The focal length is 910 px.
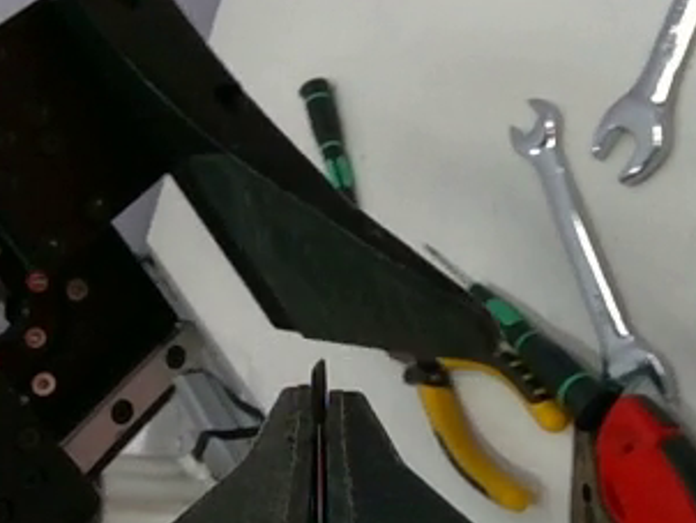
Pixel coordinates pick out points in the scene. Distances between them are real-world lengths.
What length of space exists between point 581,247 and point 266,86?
31.4cm

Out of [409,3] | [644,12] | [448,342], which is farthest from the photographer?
[409,3]

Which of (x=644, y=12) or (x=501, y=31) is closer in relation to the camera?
(x=644, y=12)

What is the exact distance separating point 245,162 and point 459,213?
9.63 inches

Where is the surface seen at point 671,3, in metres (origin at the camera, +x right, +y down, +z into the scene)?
(0.122, -0.097, 0.344)

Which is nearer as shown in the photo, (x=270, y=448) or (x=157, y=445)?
(x=270, y=448)

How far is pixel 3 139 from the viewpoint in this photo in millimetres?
194

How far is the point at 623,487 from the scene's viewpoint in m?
0.31

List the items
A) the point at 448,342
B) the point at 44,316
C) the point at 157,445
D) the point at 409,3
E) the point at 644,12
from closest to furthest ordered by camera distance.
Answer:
the point at 448,342 < the point at 44,316 < the point at 644,12 < the point at 409,3 < the point at 157,445

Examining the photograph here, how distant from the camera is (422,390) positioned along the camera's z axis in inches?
16.21

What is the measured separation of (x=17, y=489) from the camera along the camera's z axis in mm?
193

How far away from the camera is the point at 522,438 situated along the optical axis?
0.37 m

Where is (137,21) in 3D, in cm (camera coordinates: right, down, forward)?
(-4.7, -5.3, 20.0)

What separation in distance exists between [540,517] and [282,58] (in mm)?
357

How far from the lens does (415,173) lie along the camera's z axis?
461 millimetres

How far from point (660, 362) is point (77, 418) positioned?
0.21m

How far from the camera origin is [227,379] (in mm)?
601

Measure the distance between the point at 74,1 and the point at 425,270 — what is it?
0.312 feet

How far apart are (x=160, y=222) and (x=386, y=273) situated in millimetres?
576

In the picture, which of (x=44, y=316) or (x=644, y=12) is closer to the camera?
(x=44, y=316)

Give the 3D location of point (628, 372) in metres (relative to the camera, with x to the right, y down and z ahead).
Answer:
(0.102, 0.040, 0.332)

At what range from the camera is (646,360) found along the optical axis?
32.6cm

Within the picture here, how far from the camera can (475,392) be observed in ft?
1.31
